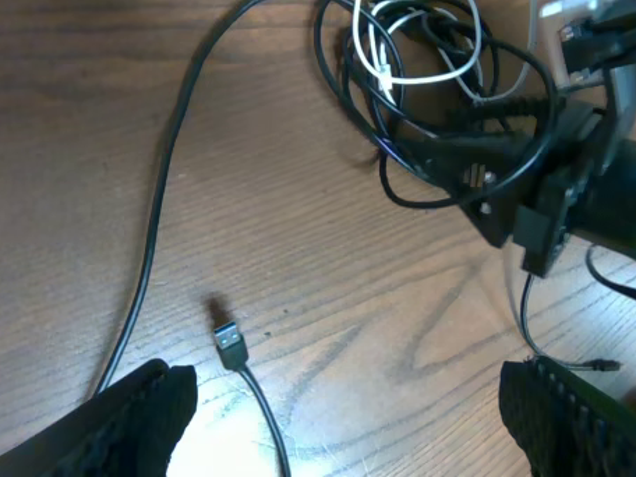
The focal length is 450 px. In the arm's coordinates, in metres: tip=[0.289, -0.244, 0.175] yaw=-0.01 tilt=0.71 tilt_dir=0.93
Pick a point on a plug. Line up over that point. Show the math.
Plug: at (228, 336)
Going straight down, the gripper lands at: (202, 313)
Offset right in the image ≈ 0.014 m
Offset up in the image ≈ -0.013 m
Image right, in the arm's axes = (cos(yaw), sin(yaw)) = (cos(-0.01), sin(-0.01)) = (1.000, -0.010)
Image up, in the arm's axes = (-sin(yaw), cos(yaw)) = (0.010, 1.000)
Move = offset right * image right + offset up * image up = 0.014 * (1.000, -0.010) + (-0.013) * (0.010, 1.000) = (0.014, -0.013) m
Goal = tip + move = (0.289, -0.244) + (0.014, -0.013) = (0.303, -0.257) m
Length of the move = sqrt(0.014^2 + (-0.013)^2) = 0.019 m
Already lined up (within 0.02 m)? 0.019 < 0.02, so yes
